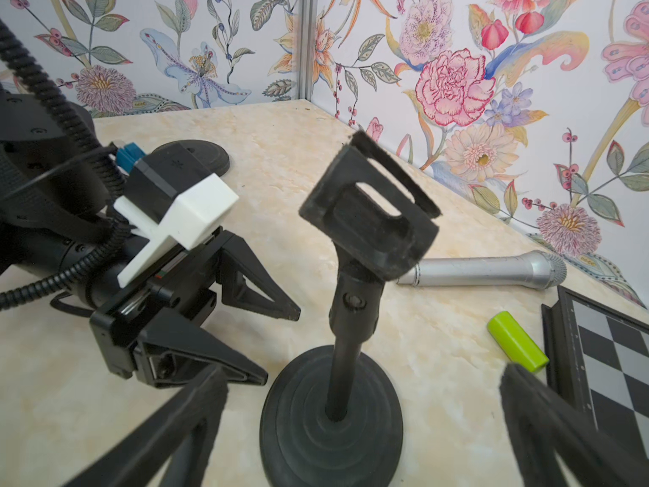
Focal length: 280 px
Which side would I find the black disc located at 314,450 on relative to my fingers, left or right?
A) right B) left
B)
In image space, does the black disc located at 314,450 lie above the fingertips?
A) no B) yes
A)
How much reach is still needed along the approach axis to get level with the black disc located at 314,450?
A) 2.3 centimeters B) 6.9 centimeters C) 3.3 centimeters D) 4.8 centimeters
D)
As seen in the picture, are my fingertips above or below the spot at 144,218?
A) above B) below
B)
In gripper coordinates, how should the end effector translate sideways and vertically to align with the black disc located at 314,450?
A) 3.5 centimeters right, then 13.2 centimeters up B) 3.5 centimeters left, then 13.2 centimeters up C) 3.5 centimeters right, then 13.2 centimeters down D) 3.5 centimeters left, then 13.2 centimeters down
D)
